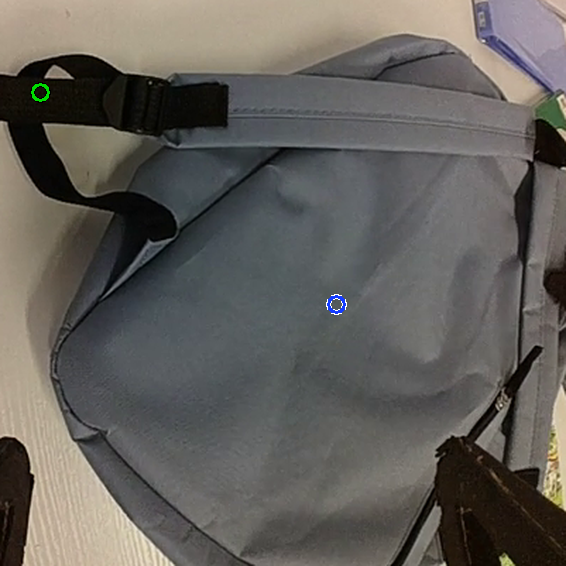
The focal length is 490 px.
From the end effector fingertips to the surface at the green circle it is 22.7 cm.
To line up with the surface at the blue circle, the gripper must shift right.
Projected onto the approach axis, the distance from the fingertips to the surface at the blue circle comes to 17.7 cm.
